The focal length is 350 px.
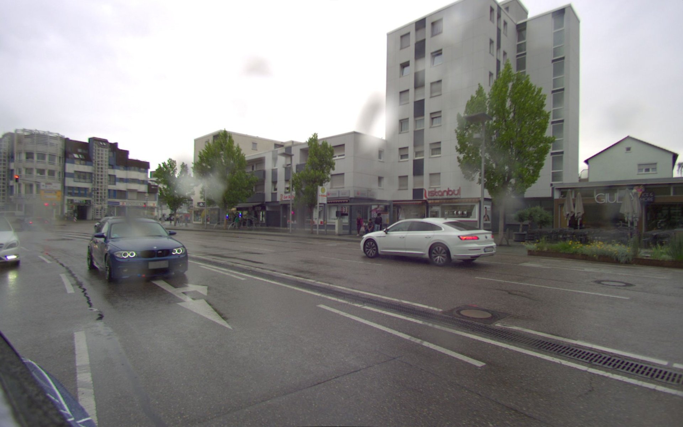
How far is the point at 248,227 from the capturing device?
44855mm

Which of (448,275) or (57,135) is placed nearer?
(448,275)

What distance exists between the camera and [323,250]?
623 inches

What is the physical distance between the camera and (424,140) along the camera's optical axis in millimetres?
33306

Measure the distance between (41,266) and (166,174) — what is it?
141 feet

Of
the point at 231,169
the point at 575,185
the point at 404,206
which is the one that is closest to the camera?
the point at 575,185

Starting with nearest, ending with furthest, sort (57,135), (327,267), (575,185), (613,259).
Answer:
(327,267) < (613,259) < (575,185) < (57,135)

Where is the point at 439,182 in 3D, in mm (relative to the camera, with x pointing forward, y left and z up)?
(32454, -9401, 2668)

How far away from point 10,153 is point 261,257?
93834 millimetres

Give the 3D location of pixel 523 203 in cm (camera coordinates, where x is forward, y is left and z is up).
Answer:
(3119, -1642, 78)

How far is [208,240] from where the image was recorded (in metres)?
23.6

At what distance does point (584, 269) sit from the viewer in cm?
996

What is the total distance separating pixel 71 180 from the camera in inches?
3031

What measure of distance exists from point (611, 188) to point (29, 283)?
32329mm

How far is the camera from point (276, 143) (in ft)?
208

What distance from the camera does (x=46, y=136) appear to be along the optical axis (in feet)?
236

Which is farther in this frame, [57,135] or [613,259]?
[57,135]

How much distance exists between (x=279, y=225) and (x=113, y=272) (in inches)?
1427

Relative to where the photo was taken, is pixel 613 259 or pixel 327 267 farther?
pixel 613 259

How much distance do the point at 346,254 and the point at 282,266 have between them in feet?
12.9

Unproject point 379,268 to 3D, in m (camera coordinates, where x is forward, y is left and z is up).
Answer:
(10.27, -1.24, -1.58)

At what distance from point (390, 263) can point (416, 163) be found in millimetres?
23699

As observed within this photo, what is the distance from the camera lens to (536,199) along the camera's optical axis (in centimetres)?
2919
